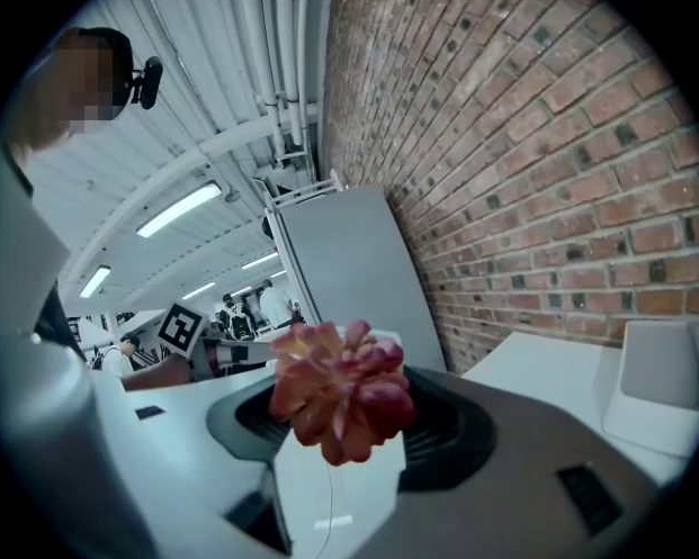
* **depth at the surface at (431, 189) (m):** 0.564
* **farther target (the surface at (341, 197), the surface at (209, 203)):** surface at (209, 203)
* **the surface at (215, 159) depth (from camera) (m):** 1.358
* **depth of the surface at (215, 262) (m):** 2.987
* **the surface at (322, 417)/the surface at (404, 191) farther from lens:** surface at (404, 191)
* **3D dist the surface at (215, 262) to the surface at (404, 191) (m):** 3.787
